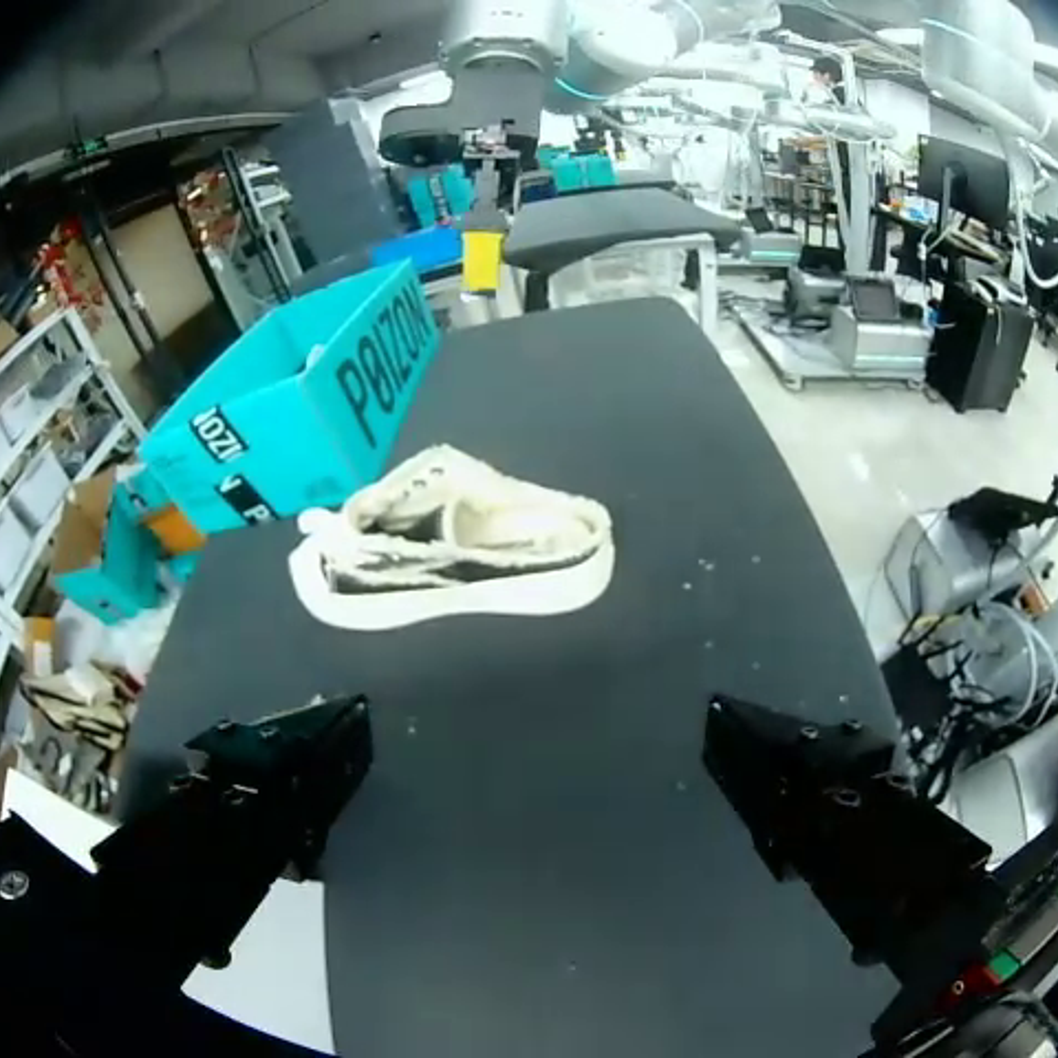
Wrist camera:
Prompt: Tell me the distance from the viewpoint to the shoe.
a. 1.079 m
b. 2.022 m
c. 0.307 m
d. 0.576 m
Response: c.

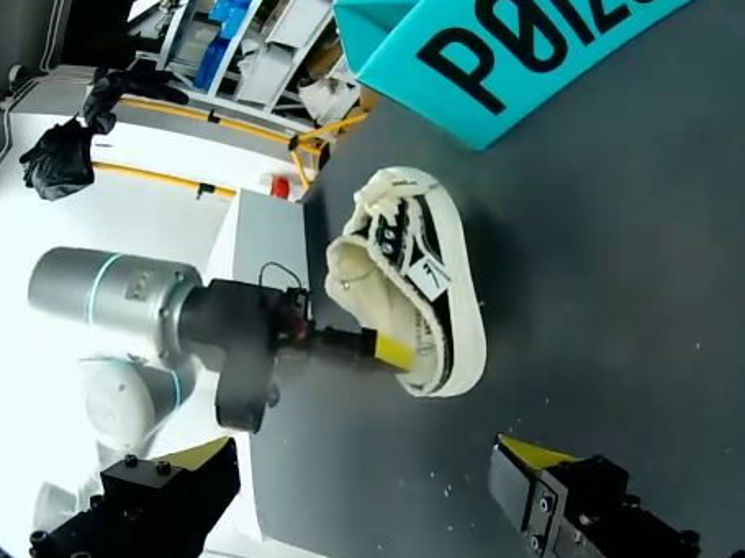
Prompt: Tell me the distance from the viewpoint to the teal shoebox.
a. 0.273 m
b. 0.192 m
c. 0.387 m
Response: b.

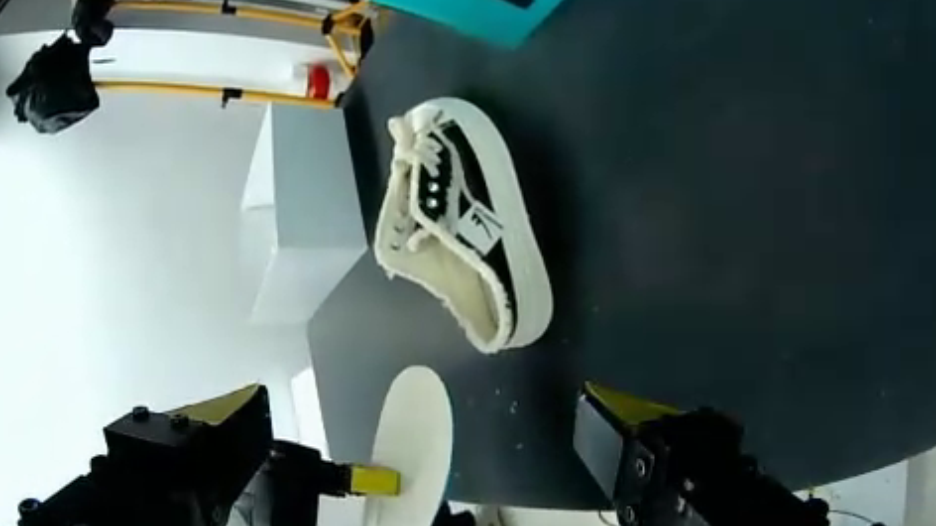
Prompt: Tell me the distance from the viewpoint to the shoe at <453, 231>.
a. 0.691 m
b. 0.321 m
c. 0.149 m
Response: b.

